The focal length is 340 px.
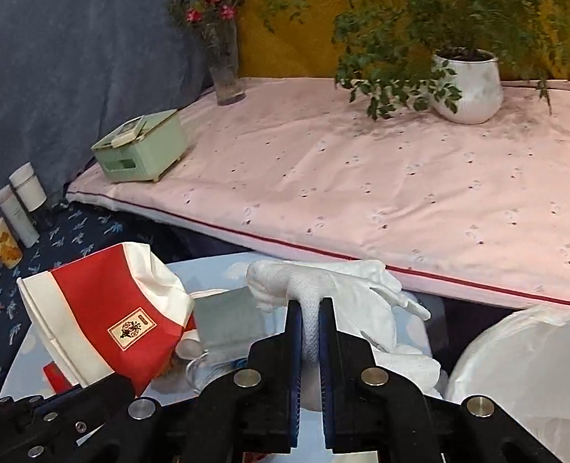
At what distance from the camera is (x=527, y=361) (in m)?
0.31

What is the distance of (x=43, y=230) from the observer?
0.85 meters

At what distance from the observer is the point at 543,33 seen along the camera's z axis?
430 millimetres

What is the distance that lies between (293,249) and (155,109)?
890mm

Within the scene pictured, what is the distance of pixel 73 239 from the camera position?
75.8 centimetres

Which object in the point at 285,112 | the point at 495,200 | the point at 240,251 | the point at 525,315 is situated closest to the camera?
the point at 525,315

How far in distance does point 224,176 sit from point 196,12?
0.59 metres

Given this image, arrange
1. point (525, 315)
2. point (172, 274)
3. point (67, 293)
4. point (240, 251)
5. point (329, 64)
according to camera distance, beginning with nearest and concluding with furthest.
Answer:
point (67, 293), point (172, 274), point (525, 315), point (240, 251), point (329, 64)

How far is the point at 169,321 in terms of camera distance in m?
0.18

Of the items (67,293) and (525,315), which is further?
(525,315)

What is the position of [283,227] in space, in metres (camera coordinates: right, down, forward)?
(-0.002, -0.006, 0.465)

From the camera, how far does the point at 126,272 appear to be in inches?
7.08

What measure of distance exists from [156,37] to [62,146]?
46.6 cm

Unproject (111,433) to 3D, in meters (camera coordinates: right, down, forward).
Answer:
(-0.038, 0.043, 0.057)

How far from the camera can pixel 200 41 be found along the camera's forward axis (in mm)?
971

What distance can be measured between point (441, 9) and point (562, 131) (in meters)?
0.35

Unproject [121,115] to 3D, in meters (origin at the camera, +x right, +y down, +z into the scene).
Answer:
(-0.539, -0.373, 0.976)

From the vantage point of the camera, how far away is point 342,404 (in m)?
0.07

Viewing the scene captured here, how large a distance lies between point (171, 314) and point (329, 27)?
963 mm

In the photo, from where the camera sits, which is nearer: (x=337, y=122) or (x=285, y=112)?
(x=337, y=122)

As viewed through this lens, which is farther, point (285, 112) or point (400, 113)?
point (285, 112)

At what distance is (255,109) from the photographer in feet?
3.06

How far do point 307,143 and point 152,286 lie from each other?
537 mm
